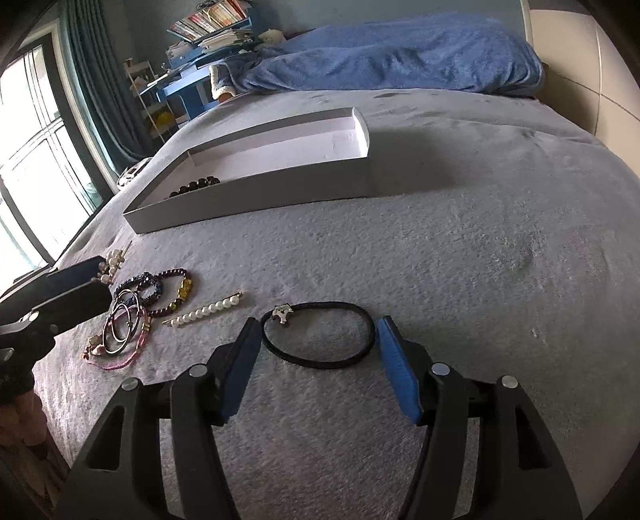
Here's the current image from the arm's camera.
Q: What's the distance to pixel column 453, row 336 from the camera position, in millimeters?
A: About 107 millimetres.
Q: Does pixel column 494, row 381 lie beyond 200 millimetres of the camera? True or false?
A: false
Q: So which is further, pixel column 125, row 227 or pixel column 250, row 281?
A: Pixel column 125, row 227 sits farther back.
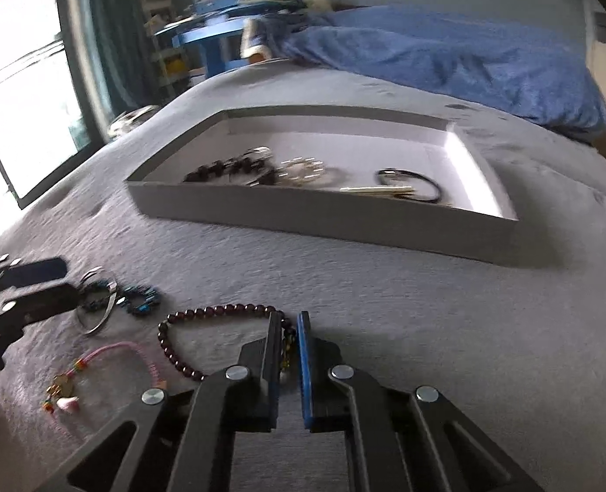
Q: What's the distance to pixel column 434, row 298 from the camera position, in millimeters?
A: About 136 millimetres.
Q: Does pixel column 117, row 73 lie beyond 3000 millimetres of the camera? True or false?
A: false
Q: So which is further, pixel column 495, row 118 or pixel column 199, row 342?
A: Pixel column 495, row 118 sits farther back.
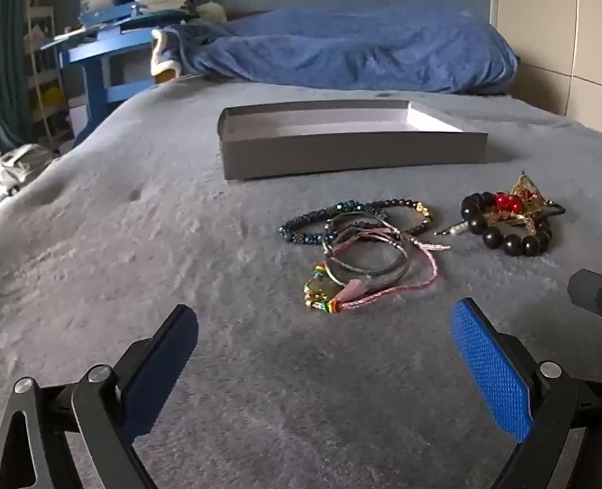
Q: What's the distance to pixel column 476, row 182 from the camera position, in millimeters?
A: About 269 millimetres.
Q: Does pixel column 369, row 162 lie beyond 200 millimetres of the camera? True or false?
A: true
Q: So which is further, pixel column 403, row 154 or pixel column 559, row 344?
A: Pixel column 403, row 154 sits farther back.
